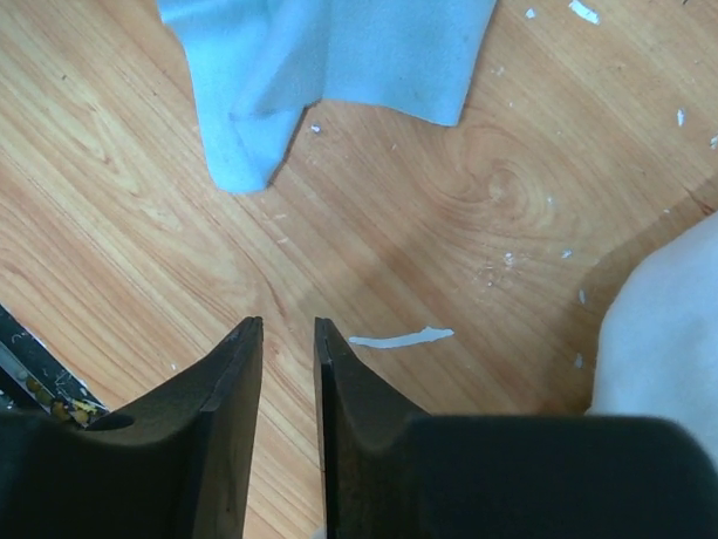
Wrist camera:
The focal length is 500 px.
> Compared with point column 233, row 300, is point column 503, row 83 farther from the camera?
no
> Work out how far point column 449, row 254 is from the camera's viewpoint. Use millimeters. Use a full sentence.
Seen from the camera, point column 449, row 254 lies at a depth of 161 millimeters.
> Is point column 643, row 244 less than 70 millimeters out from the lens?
no
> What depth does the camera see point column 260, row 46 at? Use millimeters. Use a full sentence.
The distance from the camera to point column 260, row 46 comes out to 149 millimeters.
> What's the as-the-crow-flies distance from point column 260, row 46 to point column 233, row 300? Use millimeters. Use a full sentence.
Between point column 260, row 46 and point column 233, row 300, the distance is 84 millimeters.
